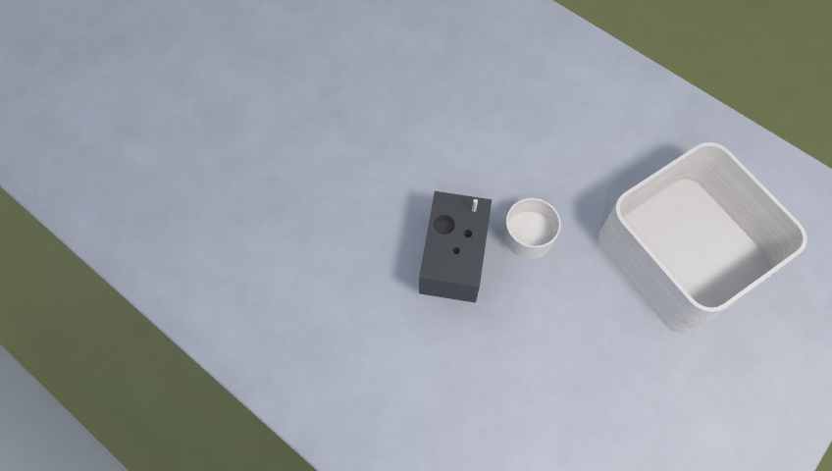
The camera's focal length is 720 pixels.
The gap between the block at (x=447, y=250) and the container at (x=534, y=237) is 2.0cm.
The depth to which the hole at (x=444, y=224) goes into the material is 1.4cm.
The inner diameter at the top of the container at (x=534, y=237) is 5.9cm.
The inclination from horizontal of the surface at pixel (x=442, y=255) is 0°.
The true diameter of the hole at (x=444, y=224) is 2.4cm.
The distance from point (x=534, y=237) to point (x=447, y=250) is 12.0cm.
